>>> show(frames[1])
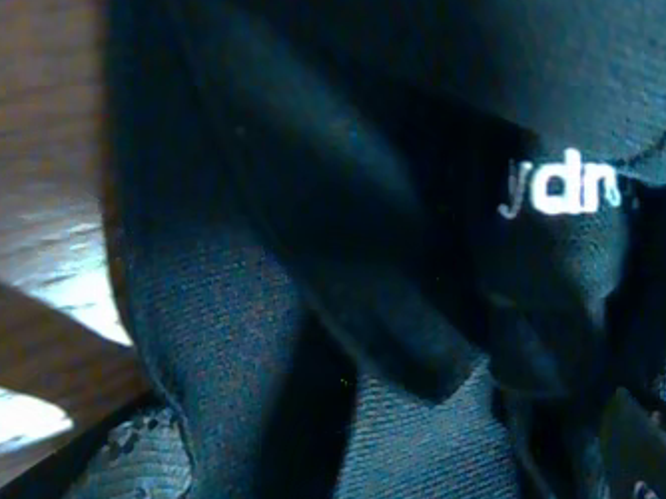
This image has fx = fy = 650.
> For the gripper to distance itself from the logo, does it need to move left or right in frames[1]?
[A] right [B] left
[B] left
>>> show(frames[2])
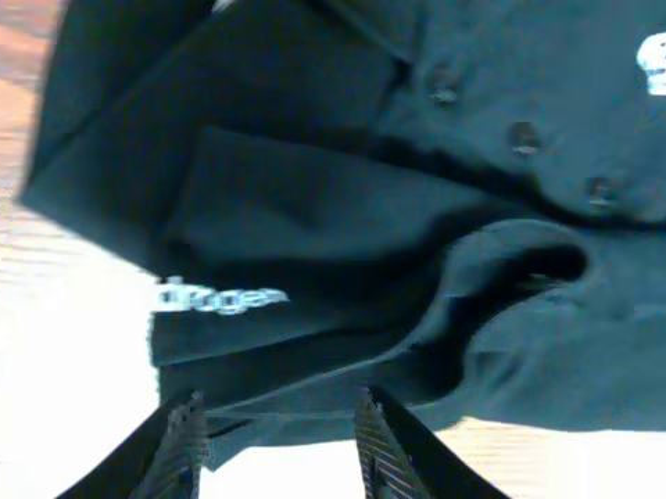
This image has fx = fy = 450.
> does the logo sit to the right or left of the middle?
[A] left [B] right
[A] left
